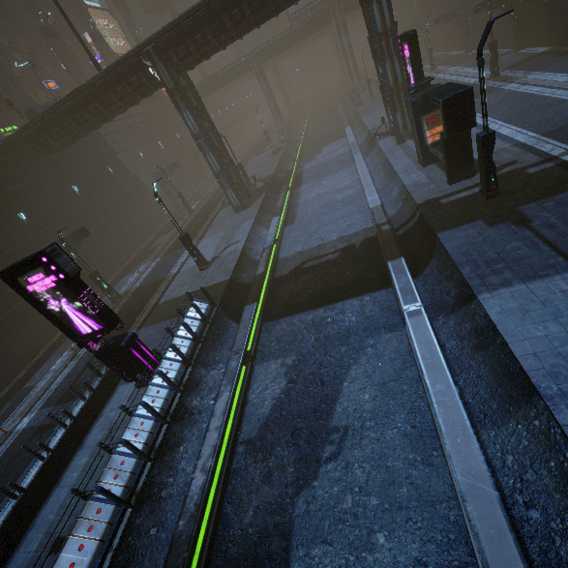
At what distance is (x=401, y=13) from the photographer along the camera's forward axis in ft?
208

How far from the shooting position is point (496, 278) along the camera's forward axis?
896cm

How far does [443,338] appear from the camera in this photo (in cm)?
933

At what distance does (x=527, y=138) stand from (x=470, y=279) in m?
10.4

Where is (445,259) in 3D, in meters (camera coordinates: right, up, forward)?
(5.74, 0.85, 10.98)

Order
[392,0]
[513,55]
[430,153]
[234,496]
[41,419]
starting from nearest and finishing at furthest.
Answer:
[234,496]
[41,419]
[430,153]
[513,55]
[392,0]

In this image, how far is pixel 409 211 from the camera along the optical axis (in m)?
15.3

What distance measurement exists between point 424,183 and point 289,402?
12.7m

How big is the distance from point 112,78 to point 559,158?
83.6 feet

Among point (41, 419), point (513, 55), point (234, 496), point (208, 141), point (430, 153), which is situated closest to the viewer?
point (234, 496)

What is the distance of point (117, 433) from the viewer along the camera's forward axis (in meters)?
10.8

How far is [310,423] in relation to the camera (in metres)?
9.09

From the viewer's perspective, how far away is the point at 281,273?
17165 mm

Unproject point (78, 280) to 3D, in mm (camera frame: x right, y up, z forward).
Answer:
(-6569, 112, 9983)

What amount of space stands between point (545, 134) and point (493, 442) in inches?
584

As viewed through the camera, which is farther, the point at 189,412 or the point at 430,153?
the point at 430,153

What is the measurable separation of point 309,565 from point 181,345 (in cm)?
847

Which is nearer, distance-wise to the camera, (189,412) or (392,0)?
(189,412)

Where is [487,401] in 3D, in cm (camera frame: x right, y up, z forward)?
(486, -281, 729)

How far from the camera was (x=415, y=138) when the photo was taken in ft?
56.1

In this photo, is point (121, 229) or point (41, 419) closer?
point (41, 419)

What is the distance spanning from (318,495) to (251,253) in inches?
575

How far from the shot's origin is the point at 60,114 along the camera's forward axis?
2269 centimetres
